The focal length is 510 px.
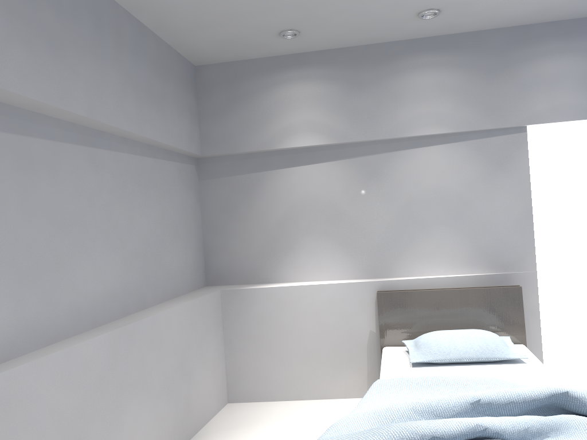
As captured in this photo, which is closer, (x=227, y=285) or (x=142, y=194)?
(x=142, y=194)

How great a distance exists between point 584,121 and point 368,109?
1.61m

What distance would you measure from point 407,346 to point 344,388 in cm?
74

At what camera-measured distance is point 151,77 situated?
3.36 metres

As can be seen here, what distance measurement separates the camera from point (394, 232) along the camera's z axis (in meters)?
4.03

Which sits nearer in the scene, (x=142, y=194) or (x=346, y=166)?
(x=142, y=194)

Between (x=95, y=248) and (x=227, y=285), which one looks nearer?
(x=95, y=248)

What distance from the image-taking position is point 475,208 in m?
3.91

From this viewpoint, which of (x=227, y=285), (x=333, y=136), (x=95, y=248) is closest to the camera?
(x=95, y=248)

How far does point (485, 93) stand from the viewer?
3.85m

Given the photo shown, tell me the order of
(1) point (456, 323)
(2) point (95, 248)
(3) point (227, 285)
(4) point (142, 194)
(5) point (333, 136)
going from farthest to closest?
1. (3) point (227, 285)
2. (5) point (333, 136)
3. (1) point (456, 323)
4. (4) point (142, 194)
5. (2) point (95, 248)

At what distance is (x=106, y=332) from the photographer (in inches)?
102

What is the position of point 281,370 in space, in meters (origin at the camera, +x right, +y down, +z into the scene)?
(-0.09, 1.19, 3.99)

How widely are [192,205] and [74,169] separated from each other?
61.7 inches

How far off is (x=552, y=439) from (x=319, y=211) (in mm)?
2477

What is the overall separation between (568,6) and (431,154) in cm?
134

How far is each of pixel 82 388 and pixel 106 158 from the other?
130cm

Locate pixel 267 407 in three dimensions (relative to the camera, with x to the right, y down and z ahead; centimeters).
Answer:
(-19, 143, 389)

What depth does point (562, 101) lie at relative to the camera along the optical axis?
148 inches

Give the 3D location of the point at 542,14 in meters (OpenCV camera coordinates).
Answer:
(1.76, -1.46, 3.61)

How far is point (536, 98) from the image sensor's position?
3791 millimetres

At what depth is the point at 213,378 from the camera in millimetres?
3798

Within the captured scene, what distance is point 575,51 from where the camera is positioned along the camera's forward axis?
12.3ft
